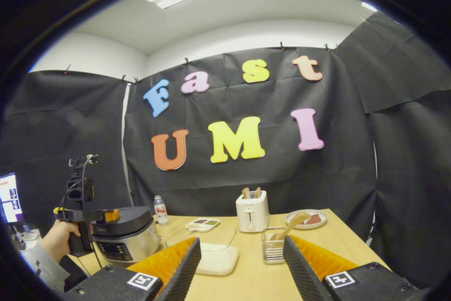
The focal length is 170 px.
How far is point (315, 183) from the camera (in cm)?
92.2
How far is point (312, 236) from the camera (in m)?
0.563
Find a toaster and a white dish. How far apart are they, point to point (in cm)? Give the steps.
Toaster: at (252, 207), depth ≈ 67.1 cm
White dish: at (305, 226), depth ≈ 63.7 cm
Offset across the image ≈ 24.7 cm
Depth offset = 67.1 − 63.7 = 3.4 cm
Distance = √(offset across the image² + depth offset²) = √(24.7² + 3.4²) = 24.9 cm
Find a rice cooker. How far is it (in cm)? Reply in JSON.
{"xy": [126, 237], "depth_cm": 38.3}
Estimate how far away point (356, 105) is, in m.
0.827
